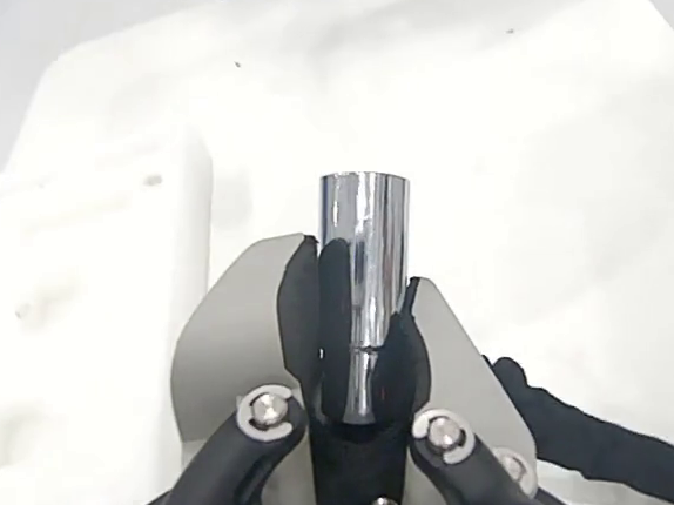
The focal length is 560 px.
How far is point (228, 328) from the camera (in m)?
0.099
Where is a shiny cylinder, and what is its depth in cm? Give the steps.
Pixel: (362, 260)
Edge pixels: (363, 172), (363, 424)
Size in pixels = 424 - 172 = 252 px
Actual size: about 5.3 cm
Distance = focal length * actual size / size in pixels = 560 * 5.3 / 252 = 11.8 cm
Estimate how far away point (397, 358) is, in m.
0.115
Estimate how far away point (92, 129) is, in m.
0.531
